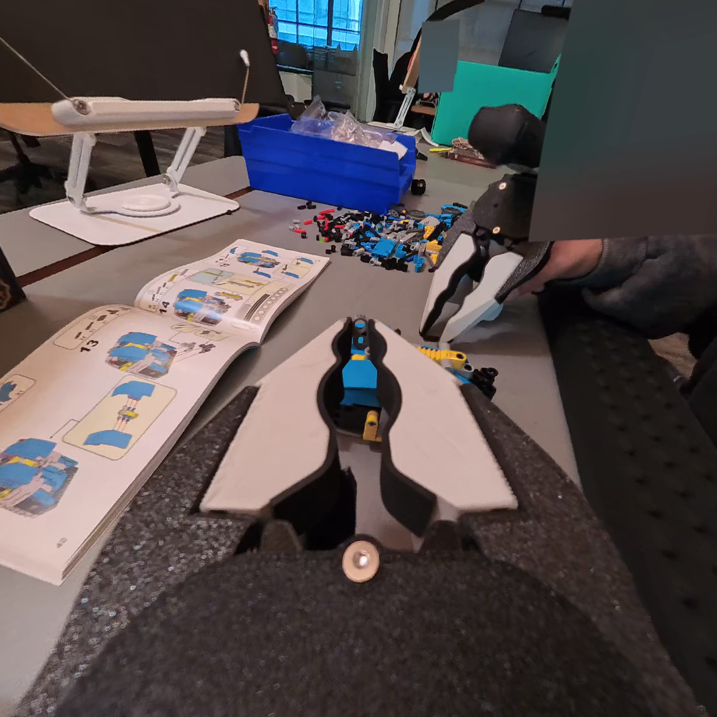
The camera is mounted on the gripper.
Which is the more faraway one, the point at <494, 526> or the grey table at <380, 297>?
grey table at <380, 297>
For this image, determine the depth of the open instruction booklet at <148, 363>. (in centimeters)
23.3
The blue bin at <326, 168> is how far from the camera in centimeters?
53.8
